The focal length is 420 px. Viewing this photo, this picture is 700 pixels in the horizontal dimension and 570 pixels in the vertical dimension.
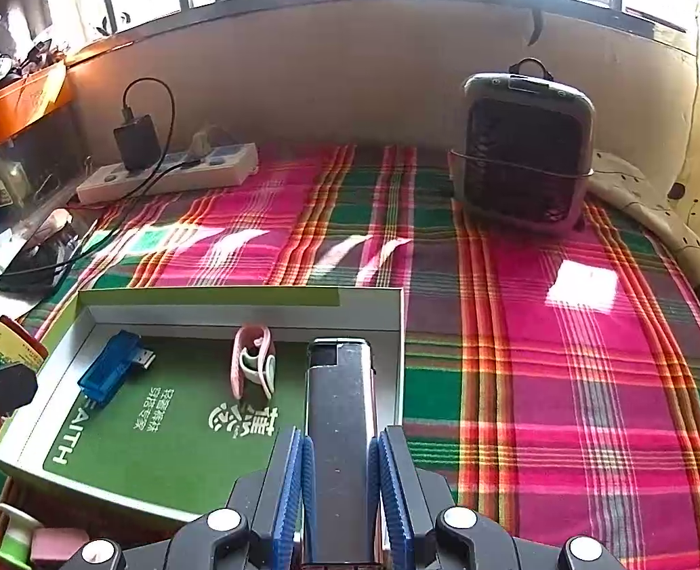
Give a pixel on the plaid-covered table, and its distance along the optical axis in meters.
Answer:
[574, 354], 0.240 meters

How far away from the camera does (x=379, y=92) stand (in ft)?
1.608

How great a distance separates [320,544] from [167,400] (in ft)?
0.556

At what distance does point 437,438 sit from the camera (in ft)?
0.669

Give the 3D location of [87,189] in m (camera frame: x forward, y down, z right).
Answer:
(0.481, -0.141, -0.355)

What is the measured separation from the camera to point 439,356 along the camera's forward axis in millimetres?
248

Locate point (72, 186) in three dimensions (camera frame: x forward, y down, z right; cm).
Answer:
(58.2, -18.1, -46.6)

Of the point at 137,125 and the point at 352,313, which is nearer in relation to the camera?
the point at 352,313

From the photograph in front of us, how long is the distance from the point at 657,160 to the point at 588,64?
0.491 ft

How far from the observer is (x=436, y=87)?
0.470m

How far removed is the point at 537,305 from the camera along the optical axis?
0.279 m

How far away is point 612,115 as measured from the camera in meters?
0.422

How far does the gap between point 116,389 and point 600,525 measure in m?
0.294

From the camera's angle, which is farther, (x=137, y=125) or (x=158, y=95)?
(x=158, y=95)

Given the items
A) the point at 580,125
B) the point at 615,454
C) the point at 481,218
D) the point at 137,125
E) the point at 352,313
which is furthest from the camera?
the point at 137,125

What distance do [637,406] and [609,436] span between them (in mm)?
34

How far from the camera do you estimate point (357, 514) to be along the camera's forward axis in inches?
4.05

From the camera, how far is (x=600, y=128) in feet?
1.436
